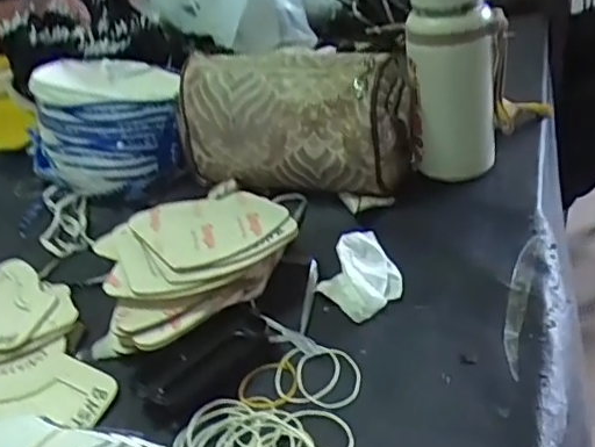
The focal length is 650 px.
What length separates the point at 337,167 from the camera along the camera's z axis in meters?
0.65

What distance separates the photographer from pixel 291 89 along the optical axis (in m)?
0.65

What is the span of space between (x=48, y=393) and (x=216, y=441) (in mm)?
148

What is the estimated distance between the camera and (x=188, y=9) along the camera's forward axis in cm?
106.3

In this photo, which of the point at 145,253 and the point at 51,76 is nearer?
the point at 145,253

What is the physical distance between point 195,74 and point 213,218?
0.18 meters

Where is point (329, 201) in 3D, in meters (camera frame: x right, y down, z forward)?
(0.033, -0.023, 0.670)

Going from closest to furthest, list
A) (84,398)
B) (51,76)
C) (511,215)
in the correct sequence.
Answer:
(84,398), (511,215), (51,76)

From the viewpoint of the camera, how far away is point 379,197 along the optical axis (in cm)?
65.9

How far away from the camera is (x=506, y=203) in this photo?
0.64 metres

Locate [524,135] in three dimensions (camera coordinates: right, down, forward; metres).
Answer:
(0.270, -0.105, 0.775)

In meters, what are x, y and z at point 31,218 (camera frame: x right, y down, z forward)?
(-0.304, -0.005, 0.752)

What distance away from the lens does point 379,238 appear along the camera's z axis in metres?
0.60

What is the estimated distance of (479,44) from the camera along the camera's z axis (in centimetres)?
61.0

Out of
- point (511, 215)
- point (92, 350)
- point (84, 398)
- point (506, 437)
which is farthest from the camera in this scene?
point (511, 215)

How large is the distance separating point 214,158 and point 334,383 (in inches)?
12.16

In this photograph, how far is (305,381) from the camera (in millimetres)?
500

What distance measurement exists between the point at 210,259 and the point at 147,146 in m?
0.22

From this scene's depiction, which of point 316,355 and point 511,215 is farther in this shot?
point 511,215

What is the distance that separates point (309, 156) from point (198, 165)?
142 mm

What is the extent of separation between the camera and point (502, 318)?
20.58 inches

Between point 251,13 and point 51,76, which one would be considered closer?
point 51,76

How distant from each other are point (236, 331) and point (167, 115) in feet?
0.97
